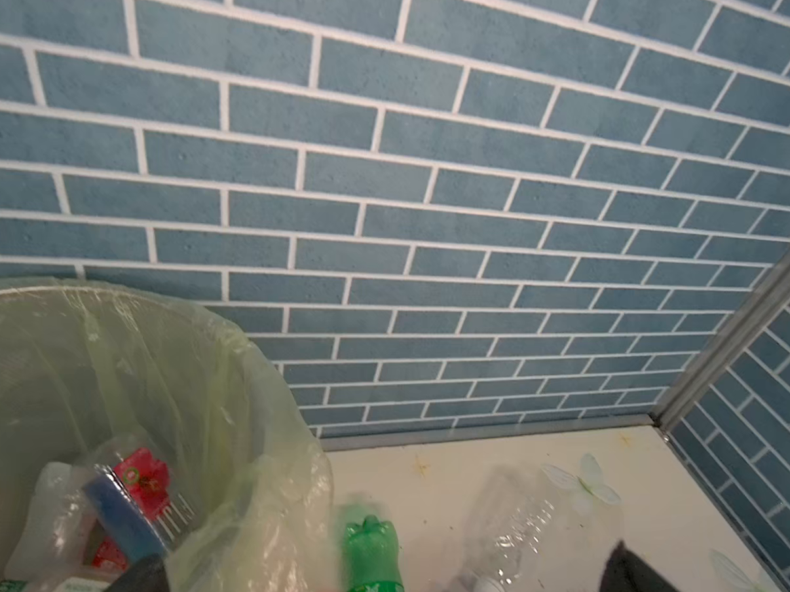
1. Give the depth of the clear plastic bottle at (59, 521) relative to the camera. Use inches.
14.8
